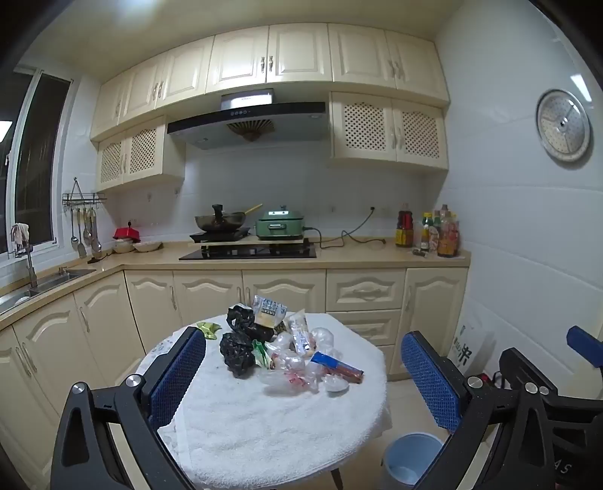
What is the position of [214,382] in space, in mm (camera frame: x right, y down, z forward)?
(-179, 241, 412)

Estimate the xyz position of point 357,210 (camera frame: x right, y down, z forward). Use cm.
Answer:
(36.6, -34.9, 156.4)

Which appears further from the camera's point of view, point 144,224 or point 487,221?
point 144,224

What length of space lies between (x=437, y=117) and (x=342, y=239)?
3.440 feet

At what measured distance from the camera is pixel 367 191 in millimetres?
1538

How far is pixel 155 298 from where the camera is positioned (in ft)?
3.783

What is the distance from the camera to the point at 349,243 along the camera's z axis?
153.9cm

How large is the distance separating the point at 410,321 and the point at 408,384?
0.449m

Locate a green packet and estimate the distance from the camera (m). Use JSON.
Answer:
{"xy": [208, 327], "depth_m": 0.613}

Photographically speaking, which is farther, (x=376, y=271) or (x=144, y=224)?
(x=144, y=224)

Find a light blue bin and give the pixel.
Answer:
(411, 458)

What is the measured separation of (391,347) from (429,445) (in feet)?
2.072

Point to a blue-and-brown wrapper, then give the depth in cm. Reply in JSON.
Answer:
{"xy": [337, 366], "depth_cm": 41.9}

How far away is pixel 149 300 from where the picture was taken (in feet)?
3.802

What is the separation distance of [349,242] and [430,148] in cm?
81.8

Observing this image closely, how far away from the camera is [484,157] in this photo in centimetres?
82.3

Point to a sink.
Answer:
[42, 287]

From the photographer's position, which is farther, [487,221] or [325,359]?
[487,221]

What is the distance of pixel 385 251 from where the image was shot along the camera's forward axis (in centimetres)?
129.1

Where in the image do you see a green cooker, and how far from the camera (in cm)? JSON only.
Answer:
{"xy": [280, 225], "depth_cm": 112.6}

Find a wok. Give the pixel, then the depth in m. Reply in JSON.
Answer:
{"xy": [221, 221], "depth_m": 1.187}

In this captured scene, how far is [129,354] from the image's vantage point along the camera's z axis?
1.131m

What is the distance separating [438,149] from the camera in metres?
1.156
